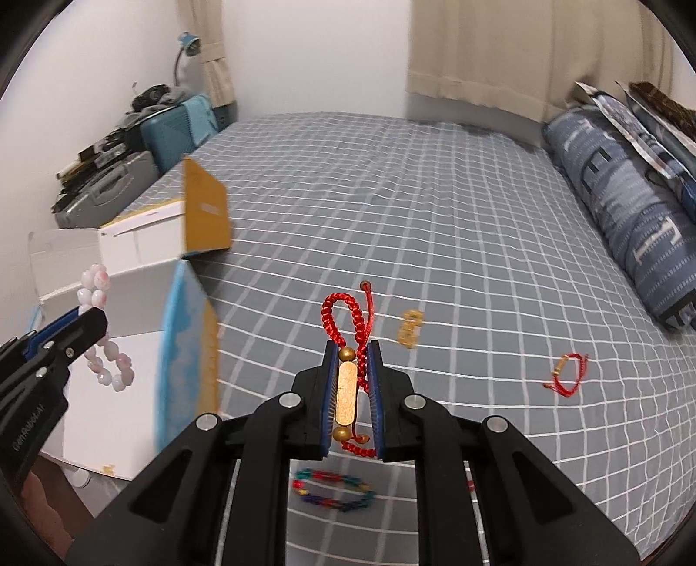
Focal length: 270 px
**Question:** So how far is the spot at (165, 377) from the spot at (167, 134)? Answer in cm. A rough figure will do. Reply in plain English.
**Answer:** A straight line from the spot at (165, 377) to the spot at (167, 134) would be 108 centimetres long.

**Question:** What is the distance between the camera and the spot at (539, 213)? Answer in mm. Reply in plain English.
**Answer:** The distance from the camera to the spot at (539, 213) is 567 millimetres.

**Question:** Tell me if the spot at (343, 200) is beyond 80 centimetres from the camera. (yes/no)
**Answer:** No

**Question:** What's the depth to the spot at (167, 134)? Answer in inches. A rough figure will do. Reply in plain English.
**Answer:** Relative to the camera, the spot at (167, 134) sits at a depth of 30 inches.

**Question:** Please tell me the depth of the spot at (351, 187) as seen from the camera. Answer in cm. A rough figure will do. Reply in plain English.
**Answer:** Seen from the camera, the spot at (351, 187) lies at a depth of 62 centimetres.

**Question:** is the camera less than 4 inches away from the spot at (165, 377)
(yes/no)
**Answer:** No

